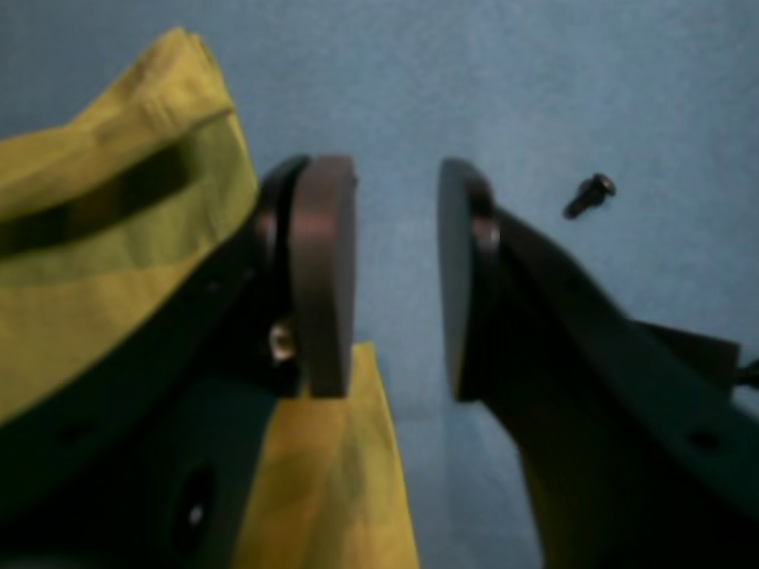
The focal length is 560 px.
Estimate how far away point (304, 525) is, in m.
0.17
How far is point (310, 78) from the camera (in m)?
0.18
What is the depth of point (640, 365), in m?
0.06
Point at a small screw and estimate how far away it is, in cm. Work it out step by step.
Pixel: (596, 191)
Edge pixels: (563, 212), (611, 180)
Apparent size = sqrt((611 - 563)^2 + (212 - 180)^2) = 58 px
Actual size: about 1.7 cm
Distance from the camera = focal length * actual size / apparent size = 560 * 1.7 / 58 = 16.4 cm
